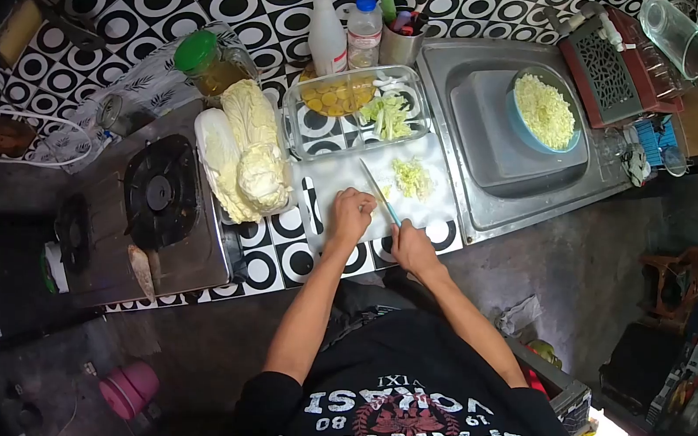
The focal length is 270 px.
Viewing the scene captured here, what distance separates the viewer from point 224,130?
409 millimetres

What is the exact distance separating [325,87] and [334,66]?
7.4cm

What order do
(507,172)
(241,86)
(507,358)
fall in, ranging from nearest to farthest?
(507,358) → (241,86) → (507,172)

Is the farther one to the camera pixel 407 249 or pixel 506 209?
pixel 506 209

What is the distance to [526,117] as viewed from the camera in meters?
0.445

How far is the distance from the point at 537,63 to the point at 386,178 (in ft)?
1.946

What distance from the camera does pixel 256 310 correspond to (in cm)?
136.2

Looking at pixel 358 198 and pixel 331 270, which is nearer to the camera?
pixel 331 270

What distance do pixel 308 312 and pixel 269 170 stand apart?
22.0 centimetres

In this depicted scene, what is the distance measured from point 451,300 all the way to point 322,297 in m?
0.205

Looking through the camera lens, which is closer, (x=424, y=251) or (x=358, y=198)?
(x=424, y=251)

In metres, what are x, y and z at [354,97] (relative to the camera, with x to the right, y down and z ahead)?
(0.010, -0.266, 0.553)

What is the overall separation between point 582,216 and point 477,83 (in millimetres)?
1672

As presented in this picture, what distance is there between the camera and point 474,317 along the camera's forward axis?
37.1cm

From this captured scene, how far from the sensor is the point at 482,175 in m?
0.605

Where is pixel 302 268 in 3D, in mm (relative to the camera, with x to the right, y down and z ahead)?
(-101, 108, 568)

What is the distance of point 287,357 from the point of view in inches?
12.97

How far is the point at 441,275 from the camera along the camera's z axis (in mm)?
425

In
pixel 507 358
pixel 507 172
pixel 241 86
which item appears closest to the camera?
pixel 507 358

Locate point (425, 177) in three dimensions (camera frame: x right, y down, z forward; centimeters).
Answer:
(15.6, -8.3, 53.2)

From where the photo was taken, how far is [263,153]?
414mm

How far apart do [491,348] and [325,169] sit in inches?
18.12

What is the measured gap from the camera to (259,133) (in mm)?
445
